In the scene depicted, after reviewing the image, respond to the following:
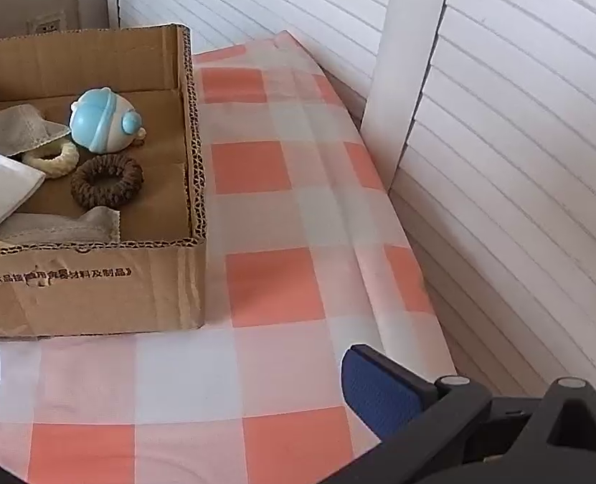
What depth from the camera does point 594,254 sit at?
1.057ft

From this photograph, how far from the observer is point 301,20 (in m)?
0.546

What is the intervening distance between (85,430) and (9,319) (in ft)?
0.245

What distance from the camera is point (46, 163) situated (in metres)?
0.337

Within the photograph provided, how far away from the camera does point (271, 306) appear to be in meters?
0.324

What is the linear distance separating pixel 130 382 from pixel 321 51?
40.0cm

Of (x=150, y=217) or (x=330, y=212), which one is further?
(x=330, y=212)

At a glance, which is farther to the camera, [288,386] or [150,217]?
[150,217]

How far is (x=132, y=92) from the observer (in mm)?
443

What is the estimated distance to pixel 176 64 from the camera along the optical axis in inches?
17.16

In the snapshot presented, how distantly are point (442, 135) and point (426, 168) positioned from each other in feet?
0.118

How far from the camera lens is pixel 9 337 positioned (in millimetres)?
274

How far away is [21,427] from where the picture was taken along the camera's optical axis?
0.247m

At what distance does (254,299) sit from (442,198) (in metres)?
0.192

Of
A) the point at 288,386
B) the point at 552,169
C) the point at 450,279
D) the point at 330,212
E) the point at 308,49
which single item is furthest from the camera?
the point at 308,49

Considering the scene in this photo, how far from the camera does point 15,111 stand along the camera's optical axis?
0.356 m

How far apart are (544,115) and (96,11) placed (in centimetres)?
97.6

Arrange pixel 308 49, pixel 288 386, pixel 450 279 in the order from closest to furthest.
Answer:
pixel 288 386 < pixel 450 279 < pixel 308 49

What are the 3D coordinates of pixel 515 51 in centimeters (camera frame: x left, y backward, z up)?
(-15.0, -31.9, 12.1)

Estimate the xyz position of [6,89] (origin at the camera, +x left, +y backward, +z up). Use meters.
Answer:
(0.252, -0.407, 0.136)

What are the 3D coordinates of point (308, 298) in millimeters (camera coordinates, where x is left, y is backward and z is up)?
(-7, -331, -35)

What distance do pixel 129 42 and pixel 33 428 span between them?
1.034 feet

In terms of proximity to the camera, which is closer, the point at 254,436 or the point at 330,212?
the point at 254,436
